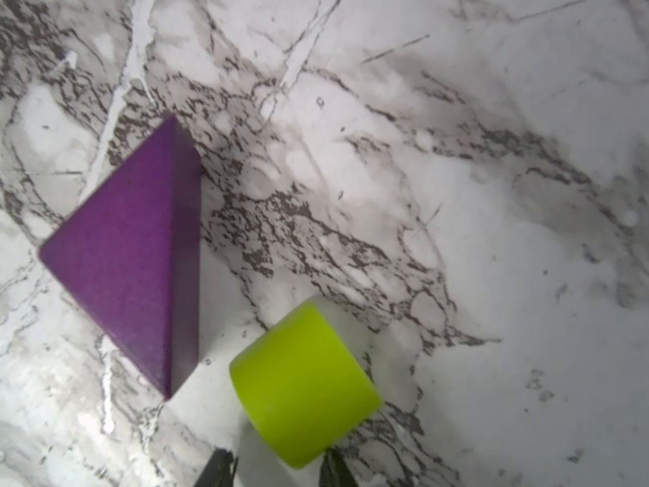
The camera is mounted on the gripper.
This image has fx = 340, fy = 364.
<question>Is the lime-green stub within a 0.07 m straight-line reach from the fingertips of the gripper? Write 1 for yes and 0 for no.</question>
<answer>1</answer>
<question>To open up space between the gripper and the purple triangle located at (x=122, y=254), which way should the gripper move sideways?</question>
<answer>right</answer>
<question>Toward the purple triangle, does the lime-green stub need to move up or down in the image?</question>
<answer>up</answer>
